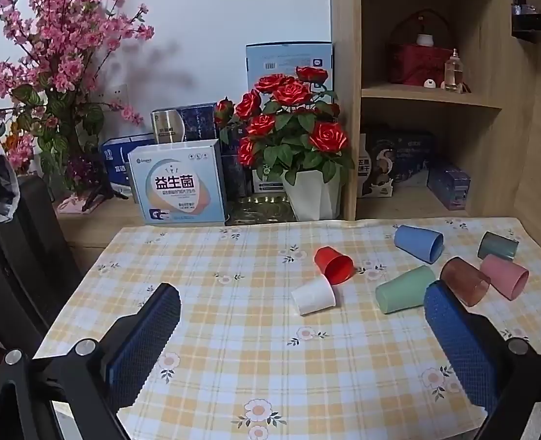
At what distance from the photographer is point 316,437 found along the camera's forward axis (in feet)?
1.028

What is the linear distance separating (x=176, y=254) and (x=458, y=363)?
0.678 metres

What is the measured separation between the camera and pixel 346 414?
1.105 feet

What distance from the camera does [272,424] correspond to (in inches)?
13.27

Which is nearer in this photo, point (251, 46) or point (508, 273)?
point (508, 273)

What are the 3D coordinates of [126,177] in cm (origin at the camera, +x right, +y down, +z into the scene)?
(-54.1, -14.9, 102.5)

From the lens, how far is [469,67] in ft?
2.157

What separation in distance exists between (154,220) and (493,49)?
1088mm

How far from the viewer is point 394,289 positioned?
1.543 ft

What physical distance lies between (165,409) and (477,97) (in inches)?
36.04

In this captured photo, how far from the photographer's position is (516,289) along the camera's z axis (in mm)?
451

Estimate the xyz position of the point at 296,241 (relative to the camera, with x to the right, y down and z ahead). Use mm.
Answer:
(60, 52, 711)

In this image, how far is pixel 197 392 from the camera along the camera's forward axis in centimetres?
38.5

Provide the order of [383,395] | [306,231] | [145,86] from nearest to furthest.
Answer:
[383,395] → [306,231] → [145,86]

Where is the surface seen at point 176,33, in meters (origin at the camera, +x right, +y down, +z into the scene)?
(-0.334, -0.619, 0.841)

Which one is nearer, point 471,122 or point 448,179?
point 471,122

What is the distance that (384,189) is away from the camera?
2.976 feet

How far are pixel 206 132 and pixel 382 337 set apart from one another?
70.2cm

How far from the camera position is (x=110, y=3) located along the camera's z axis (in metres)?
0.769

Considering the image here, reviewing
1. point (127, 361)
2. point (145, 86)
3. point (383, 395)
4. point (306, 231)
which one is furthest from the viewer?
point (145, 86)

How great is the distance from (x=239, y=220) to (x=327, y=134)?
1.272ft

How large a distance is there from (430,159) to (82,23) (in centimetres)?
122.8

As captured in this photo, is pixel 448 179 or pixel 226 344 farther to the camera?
pixel 448 179
